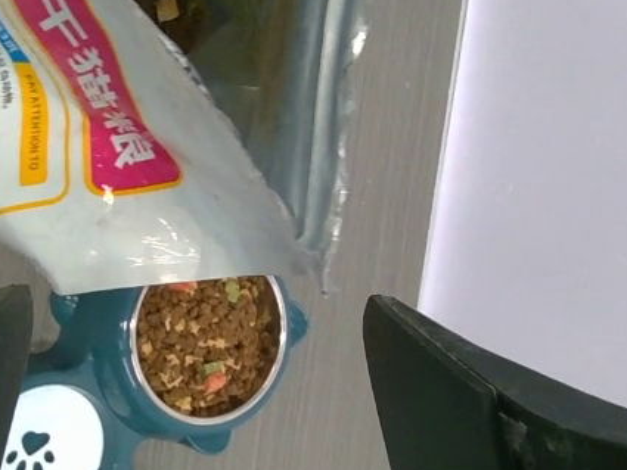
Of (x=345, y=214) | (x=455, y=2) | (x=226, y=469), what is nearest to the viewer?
(x=226, y=469)

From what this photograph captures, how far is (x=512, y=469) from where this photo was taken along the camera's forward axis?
8.4cm

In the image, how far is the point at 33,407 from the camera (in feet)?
1.204

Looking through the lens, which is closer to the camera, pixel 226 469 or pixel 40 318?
pixel 40 318

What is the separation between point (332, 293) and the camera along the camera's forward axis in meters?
0.595

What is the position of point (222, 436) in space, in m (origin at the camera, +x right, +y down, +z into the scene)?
(-0.061, 0.132, 0.414)

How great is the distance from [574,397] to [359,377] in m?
0.554

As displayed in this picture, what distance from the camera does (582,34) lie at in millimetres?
659

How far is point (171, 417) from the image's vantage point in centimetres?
39.0

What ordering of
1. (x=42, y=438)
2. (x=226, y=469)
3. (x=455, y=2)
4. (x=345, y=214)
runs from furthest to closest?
(x=455, y=2) → (x=345, y=214) → (x=226, y=469) → (x=42, y=438)

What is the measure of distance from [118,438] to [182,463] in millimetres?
98

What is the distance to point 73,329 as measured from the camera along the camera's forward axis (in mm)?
387

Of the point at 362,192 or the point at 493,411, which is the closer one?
the point at 493,411

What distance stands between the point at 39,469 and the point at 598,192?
0.528 meters

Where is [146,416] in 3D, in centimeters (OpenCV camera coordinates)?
(-10.3, 11.2, 38.3)

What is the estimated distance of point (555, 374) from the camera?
62.7 cm

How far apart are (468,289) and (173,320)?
0.386 metres

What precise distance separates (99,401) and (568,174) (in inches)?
18.98

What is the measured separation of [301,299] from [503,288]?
22.2 centimetres

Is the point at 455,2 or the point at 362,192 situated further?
the point at 455,2

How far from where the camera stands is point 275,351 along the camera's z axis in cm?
44.2

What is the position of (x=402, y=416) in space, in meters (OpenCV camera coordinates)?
(0.016, 0.034, 0.126)

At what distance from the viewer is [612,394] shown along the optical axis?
1.958ft
